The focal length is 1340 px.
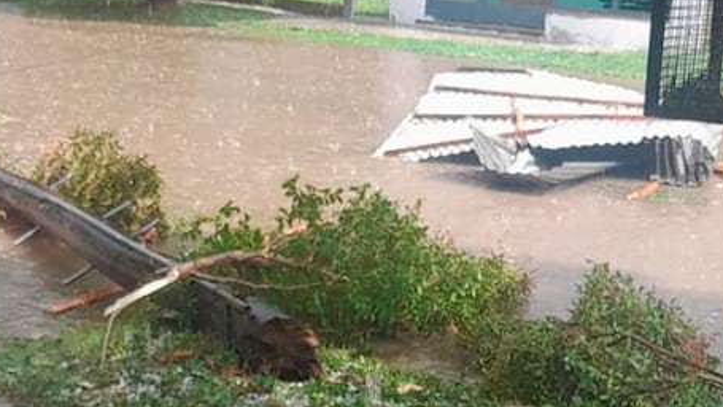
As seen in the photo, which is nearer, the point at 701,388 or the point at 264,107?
the point at 701,388

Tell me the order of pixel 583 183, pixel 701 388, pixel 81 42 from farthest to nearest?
pixel 81 42 > pixel 583 183 > pixel 701 388

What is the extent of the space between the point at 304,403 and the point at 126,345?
1206 millimetres

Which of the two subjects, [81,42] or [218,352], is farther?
[81,42]

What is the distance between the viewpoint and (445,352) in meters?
6.71

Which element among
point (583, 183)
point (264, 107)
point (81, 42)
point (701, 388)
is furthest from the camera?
point (81, 42)

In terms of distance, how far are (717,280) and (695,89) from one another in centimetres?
386

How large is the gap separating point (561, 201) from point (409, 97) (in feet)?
17.4

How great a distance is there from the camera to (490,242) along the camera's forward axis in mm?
9000

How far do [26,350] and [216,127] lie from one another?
22.9 ft

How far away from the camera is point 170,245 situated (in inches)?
331

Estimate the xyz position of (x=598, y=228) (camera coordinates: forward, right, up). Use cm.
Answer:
(959, 171, -18)

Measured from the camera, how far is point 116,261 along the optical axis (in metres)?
6.95

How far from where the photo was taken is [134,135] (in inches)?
484

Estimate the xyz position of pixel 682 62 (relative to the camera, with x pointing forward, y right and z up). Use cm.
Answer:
(468, 113, 49)

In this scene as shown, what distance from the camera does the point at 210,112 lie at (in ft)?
45.4

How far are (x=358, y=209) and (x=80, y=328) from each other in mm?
1489

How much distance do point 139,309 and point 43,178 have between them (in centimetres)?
241

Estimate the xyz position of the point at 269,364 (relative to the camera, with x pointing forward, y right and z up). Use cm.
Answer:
(568, -39, -69)

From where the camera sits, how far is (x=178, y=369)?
567cm

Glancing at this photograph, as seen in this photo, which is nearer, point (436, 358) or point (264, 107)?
point (436, 358)

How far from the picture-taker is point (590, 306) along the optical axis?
5.96 metres

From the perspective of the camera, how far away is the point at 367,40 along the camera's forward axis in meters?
21.5
